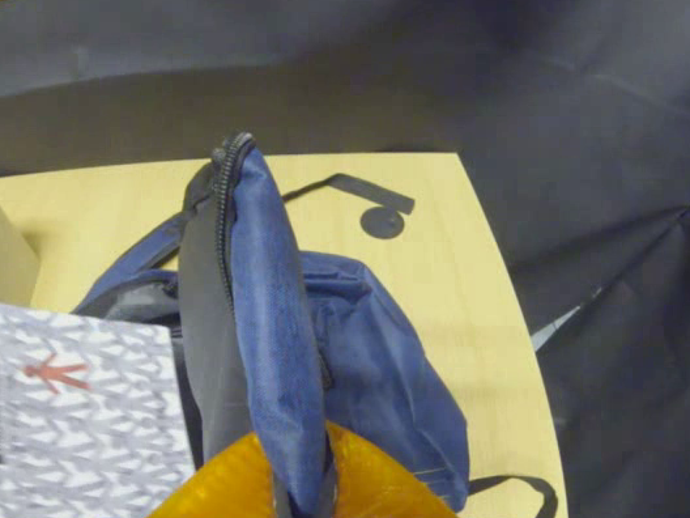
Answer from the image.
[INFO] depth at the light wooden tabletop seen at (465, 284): 19 in.
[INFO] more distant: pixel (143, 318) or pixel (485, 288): Pixel (485, 288).
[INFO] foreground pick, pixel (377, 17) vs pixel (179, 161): Pixel (377, 17).
